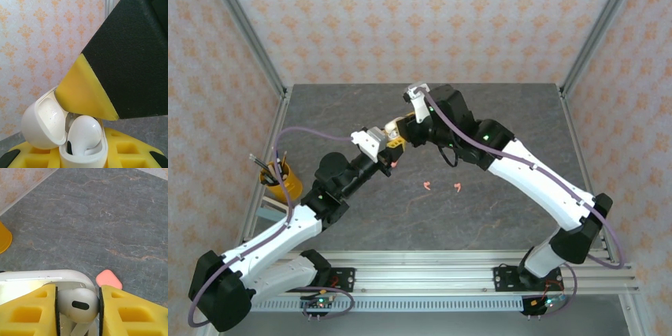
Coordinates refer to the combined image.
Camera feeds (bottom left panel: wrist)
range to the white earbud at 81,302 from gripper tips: 0.7 centimetres
